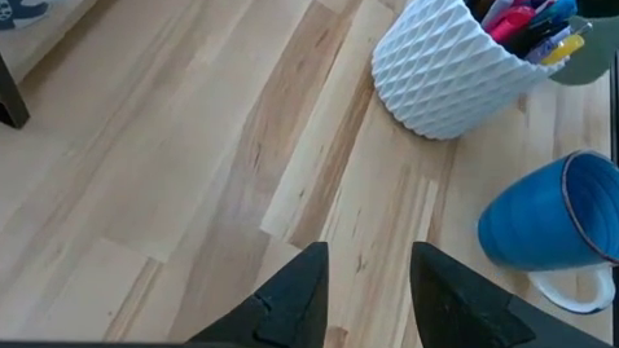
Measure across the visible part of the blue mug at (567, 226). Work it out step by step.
Physical size ≈ 11.6 cm
Edge pixels: (531, 281), (611, 163)
Apparent size = √((611 - 531)² + (281 - 163)²) = 143 px
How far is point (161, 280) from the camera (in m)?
0.260
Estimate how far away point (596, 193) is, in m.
0.344
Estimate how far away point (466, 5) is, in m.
0.310
